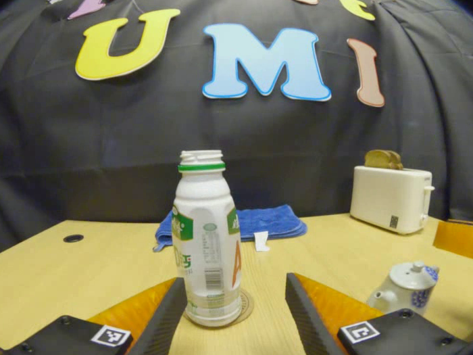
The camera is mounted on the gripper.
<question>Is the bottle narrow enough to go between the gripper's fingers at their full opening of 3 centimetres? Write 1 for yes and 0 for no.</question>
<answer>0</answer>
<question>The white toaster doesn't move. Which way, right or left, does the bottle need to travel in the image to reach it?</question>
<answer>Right</answer>
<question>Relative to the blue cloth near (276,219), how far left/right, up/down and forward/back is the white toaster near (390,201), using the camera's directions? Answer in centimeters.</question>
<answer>Right: 27 centimetres, up: 5 centimetres, back: 9 centimetres</answer>
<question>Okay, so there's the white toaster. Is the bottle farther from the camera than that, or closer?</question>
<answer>Closer</answer>
